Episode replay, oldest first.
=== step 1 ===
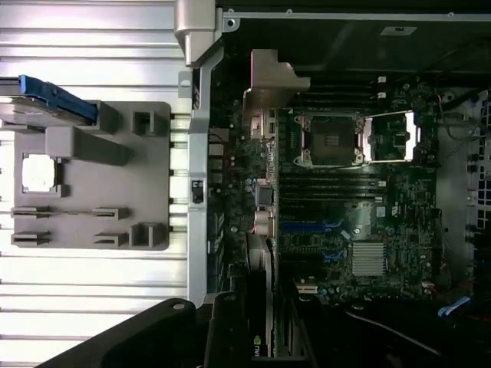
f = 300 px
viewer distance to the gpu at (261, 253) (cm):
14.5
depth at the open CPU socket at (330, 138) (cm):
40.2
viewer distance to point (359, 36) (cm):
30.5
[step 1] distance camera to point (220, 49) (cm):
27.1
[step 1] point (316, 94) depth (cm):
40.2
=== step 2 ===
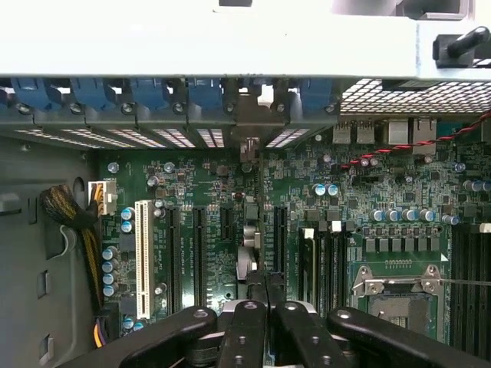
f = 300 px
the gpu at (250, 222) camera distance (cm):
21.1
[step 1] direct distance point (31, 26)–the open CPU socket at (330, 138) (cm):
45.7
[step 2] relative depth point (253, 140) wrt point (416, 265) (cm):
-6.4
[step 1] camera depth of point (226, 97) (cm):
40.5
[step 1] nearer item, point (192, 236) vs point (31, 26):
point (192, 236)
